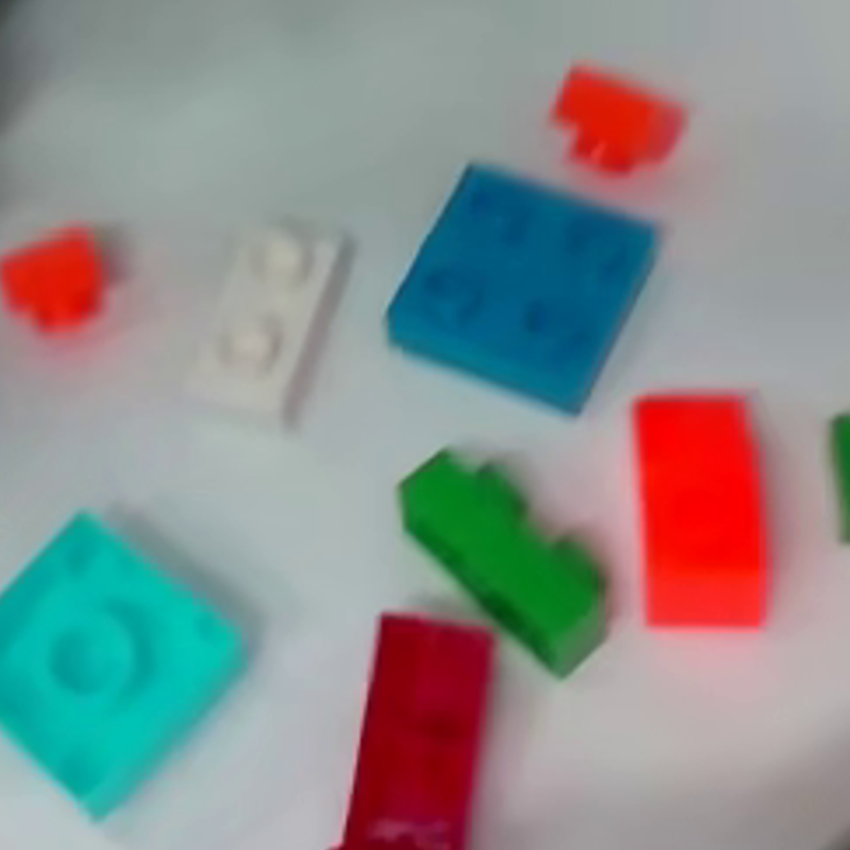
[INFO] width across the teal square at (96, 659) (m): 0.033
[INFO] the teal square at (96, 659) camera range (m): 0.292
